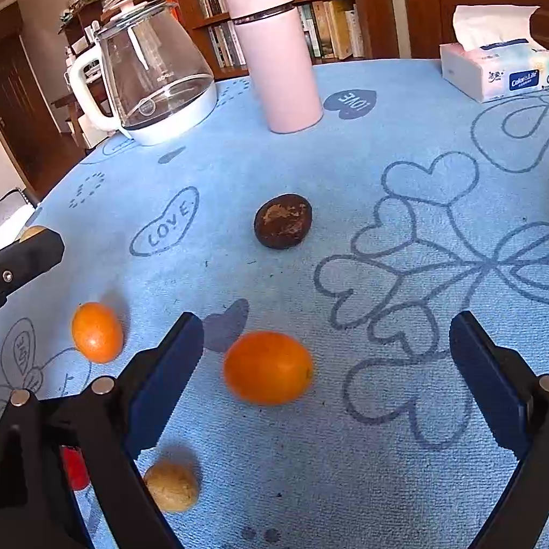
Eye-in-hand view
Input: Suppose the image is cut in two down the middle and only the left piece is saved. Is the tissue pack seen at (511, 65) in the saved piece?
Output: No
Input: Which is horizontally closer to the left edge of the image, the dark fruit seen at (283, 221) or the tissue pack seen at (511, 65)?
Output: The dark fruit
